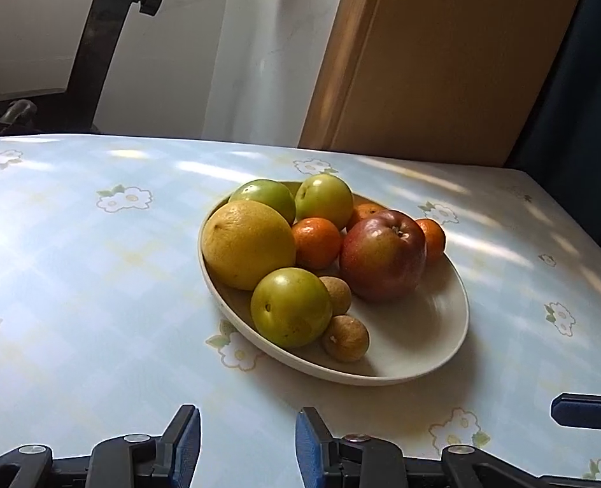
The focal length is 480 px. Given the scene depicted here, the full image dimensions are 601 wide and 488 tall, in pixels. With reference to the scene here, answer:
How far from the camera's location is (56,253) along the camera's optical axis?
0.297 m

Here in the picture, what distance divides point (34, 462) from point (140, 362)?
17.7cm

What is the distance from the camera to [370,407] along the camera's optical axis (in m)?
0.271

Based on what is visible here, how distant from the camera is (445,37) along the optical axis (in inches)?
20.17

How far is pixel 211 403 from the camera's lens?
243 mm

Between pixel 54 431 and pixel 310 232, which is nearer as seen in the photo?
pixel 54 431

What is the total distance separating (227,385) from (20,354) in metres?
0.121

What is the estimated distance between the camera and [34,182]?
353 mm

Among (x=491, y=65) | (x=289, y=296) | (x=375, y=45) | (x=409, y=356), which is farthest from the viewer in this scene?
(x=491, y=65)

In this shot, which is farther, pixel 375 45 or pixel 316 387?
pixel 375 45

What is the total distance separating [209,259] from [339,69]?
335 mm

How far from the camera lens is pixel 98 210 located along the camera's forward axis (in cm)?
34.4

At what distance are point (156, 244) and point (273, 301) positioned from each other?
11.7 centimetres

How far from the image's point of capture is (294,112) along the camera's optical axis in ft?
2.181

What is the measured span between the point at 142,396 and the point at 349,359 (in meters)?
0.121

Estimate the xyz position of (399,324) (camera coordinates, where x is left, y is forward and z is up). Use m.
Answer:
(-0.070, 0.328, -0.055)

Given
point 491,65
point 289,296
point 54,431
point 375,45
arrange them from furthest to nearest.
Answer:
point 491,65
point 375,45
point 289,296
point 54,431

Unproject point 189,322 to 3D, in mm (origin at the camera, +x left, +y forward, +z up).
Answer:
(68, 283, -47)

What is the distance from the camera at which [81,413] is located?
21.4cm

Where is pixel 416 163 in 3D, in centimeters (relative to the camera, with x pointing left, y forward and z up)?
(-14.4, 57.3, 10.1)

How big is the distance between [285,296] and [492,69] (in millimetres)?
480

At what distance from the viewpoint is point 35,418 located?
0.203 metres

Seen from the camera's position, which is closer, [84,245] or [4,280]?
[4,280]
